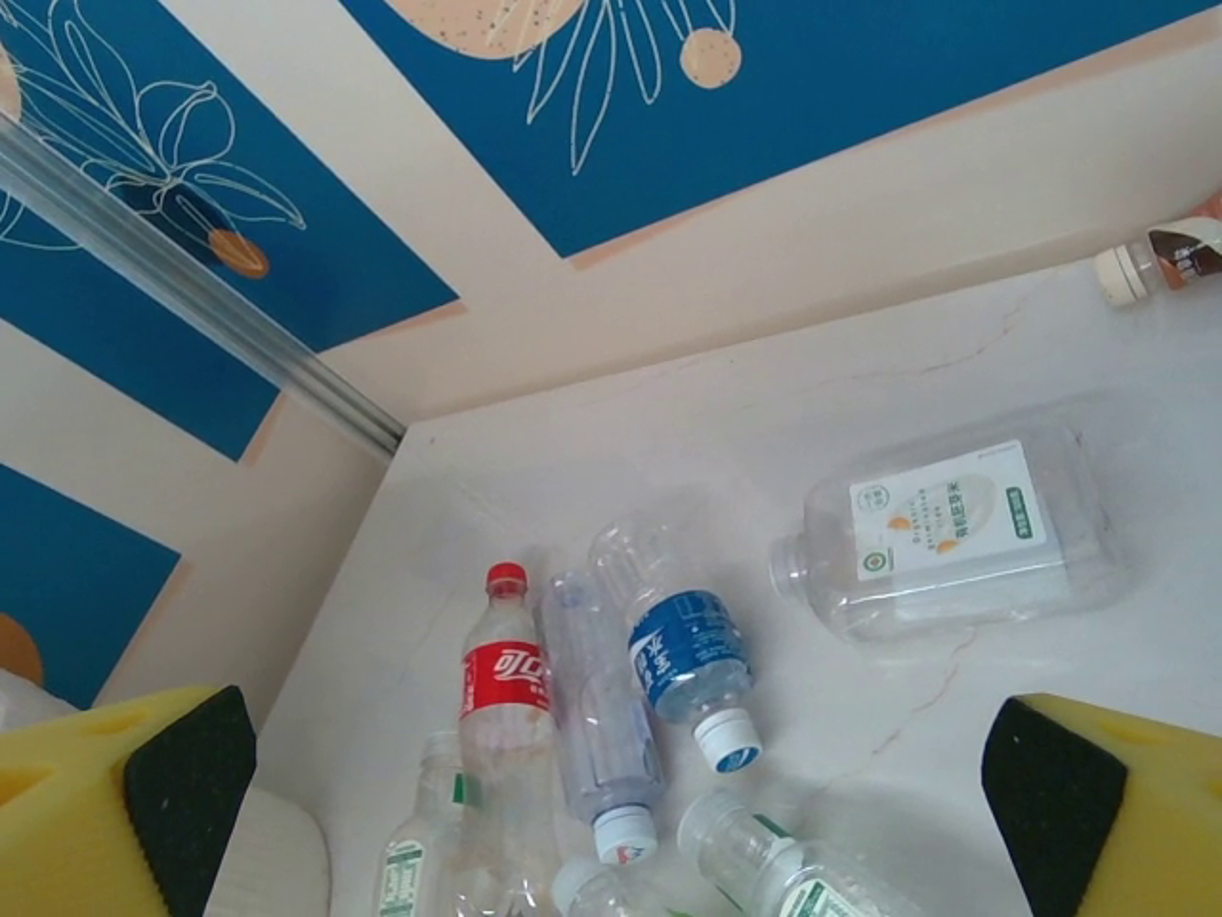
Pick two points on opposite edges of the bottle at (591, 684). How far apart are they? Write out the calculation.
True span ≈ 18.2 cm
Edges: (567, 574), (630, 860)
Apparent span = sqrt((630 - 567)^2 + (860 - 574)^2) = 293 px
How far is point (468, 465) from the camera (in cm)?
75.5
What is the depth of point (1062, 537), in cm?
32.5
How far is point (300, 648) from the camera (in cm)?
80.5
